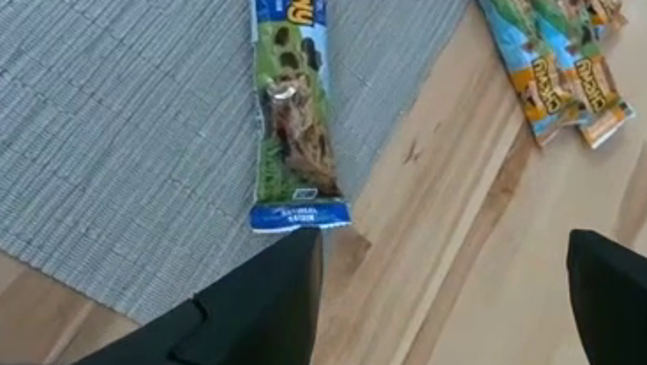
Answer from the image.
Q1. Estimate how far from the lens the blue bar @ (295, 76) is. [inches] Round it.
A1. It's roughly 9 inches from the lens.

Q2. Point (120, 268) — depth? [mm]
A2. Looks like 218 millimeters.

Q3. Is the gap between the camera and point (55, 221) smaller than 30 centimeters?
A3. yes

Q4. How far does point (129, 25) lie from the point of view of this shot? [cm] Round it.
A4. 22 centimeters, roughly.

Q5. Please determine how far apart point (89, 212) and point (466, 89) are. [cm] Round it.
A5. 18 centimeters or so.

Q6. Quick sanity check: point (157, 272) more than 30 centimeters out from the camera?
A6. no

